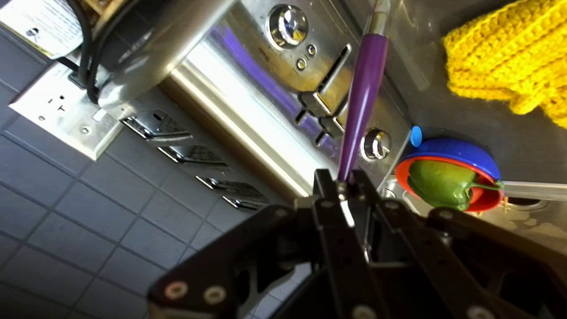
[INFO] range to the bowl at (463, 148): 17in.
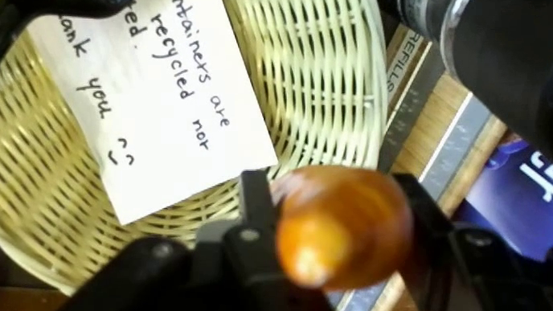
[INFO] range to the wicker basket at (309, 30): 10in.
